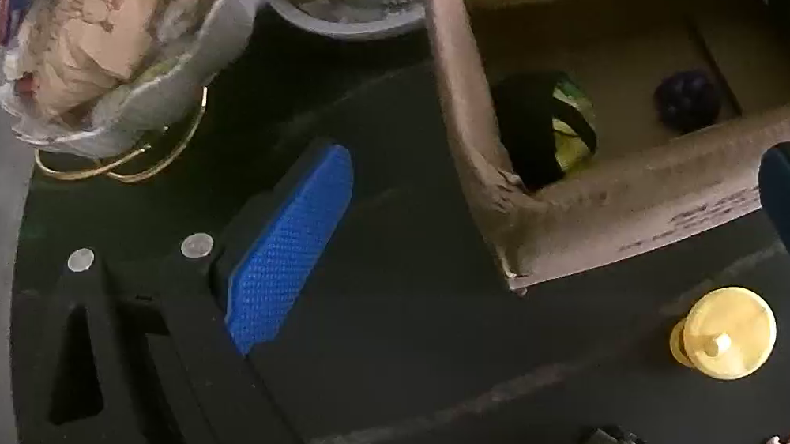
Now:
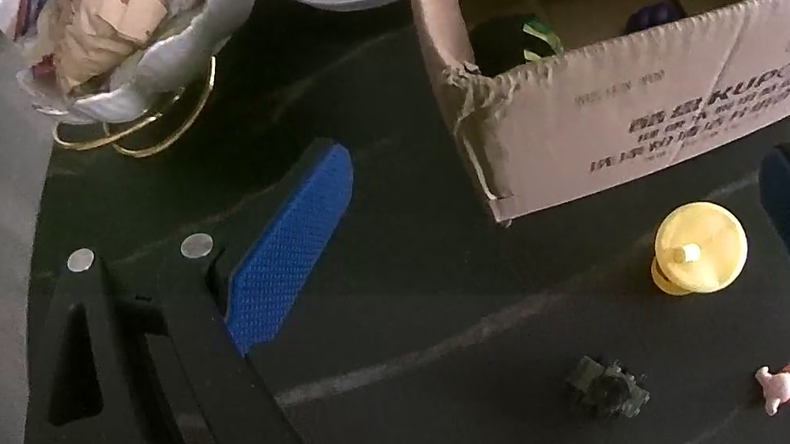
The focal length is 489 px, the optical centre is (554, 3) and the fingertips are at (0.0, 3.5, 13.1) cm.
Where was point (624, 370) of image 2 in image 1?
out of view
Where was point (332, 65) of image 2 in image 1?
[336, 102]
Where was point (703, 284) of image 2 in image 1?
[730, 371]
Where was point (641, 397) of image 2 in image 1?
out of view
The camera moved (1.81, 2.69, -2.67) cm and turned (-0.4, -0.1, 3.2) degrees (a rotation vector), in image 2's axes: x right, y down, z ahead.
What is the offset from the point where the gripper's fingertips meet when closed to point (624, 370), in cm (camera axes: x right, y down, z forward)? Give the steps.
In image 1: out of view, so can't triangulate
Depth by eye ~ 19.4 cm
Right of the camera ~ 3.5 cm
Down from the camera ~ 18.6 cm
From the fingertips = (right, down, depth) - fingertips = (3.5, 18.6, 19.4) - (0.0, 3.5, 13.1) = (3.5, 15.1, 6.3) cm
Between the fingers? no
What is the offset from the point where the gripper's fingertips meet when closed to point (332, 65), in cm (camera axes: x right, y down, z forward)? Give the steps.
In image 1: (336, 102)
Lens distortion: too large to triangulate
Depth by eye ~ 32.7 cm
Right of the camera ~ -16.1 cm
Down from the camera ~ 4.5 cm
From the fingertips = (right, down, depth) - fingertips = (-16.1, 4.5, 32.7) - (0.0, 3.5, 13.1) = (-16.1, 1.0, 19.6) cm
Between the fingers? no
